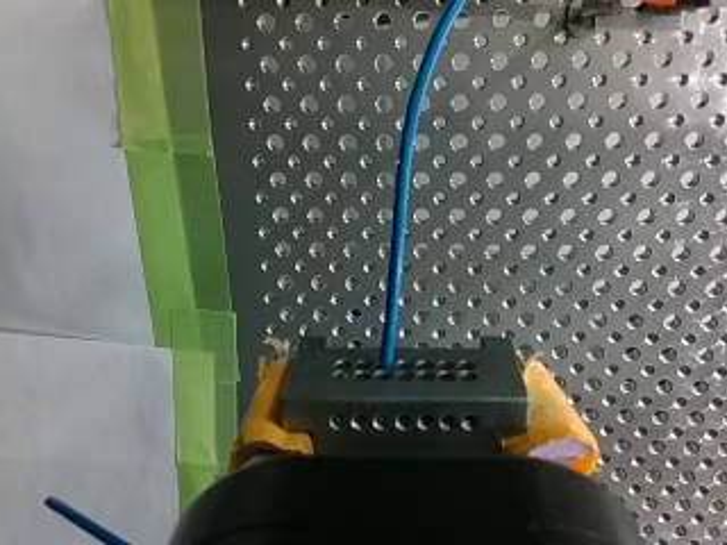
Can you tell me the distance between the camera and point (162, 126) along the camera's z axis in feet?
1.258

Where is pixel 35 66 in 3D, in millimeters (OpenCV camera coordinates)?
(-177, -111, 384)

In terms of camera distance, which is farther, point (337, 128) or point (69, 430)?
point (69, 430)

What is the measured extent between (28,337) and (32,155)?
0.116m

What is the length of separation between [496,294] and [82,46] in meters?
0.261

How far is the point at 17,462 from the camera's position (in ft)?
1.565

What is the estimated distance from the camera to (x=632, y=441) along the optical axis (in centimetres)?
40.4

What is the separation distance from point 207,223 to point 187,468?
0.550ft

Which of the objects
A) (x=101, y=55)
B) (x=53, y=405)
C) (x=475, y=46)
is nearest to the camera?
(x=475, y=46)

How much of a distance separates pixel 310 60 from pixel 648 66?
0.564ft

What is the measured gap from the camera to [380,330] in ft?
1.326

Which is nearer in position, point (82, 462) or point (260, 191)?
point (260, 191)

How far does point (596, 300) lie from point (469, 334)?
74 mm

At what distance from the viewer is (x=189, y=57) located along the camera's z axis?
37.0 cm

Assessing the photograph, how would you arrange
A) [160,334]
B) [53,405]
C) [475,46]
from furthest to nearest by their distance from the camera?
1. [53,405]
2. [160,334]
3. [475,46]

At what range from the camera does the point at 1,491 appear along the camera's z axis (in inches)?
19.26

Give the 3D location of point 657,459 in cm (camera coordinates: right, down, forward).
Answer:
(17.8, 11.4, 40.6)

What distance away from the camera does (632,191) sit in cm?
36.0

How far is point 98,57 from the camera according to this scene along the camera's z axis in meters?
0.377

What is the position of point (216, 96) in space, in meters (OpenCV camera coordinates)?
(-0.078, -0.094, 0.374)

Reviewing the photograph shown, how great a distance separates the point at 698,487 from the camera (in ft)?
1.337

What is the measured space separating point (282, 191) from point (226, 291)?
0.233ft
